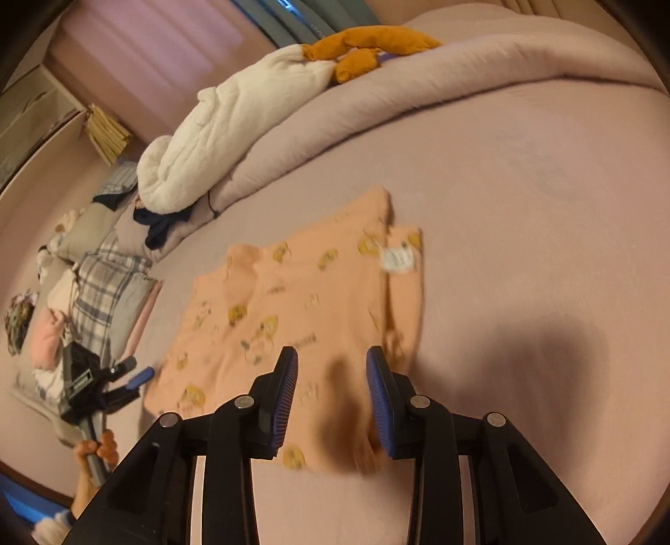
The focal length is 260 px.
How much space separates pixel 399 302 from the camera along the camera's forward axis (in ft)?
0.531

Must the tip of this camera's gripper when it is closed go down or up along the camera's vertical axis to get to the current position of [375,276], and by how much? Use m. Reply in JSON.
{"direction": "up", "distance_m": 0.045}

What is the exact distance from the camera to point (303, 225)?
0.299 meters

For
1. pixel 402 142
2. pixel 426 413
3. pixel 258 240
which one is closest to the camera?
pixel 426 413

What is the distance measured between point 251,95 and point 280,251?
361 mm

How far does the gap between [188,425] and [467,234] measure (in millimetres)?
194

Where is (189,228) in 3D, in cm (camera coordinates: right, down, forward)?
(-38.8, -16.2, 60.2)

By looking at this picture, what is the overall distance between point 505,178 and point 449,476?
214 millimetres

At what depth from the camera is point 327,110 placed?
0.329m

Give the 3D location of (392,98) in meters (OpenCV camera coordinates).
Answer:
(0.078, -0.260, 0.277)

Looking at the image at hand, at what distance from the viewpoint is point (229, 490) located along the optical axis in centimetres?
4.2

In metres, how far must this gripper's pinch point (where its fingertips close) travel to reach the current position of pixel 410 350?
0.046

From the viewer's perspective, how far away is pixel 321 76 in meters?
0.393

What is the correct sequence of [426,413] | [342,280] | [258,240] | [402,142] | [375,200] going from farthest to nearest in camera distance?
[258,240] → [402,142] → [375,200] → [342,280] → [426,413]

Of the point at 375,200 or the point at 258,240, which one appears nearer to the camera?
the point at 375,200

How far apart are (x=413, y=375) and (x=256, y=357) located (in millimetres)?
125

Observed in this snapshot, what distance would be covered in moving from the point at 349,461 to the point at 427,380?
0.214ft

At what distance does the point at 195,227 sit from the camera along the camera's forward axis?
1.955 ft

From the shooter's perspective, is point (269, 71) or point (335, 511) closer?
point (335, 511)

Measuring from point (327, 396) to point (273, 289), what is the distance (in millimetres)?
124

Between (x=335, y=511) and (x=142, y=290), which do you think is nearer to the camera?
(x=335, y=511)

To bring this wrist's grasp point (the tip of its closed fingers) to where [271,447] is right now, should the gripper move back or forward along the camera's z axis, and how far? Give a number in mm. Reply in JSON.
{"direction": "back", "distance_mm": 63}

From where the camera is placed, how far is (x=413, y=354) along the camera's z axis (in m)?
0.145

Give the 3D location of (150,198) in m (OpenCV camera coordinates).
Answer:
(-0.429, -0.211, 0.464)

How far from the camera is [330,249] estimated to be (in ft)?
0.724

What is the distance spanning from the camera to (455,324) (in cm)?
14.2

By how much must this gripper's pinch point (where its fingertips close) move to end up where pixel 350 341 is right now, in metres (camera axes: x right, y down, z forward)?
(0.008, -0.003, 0.030)
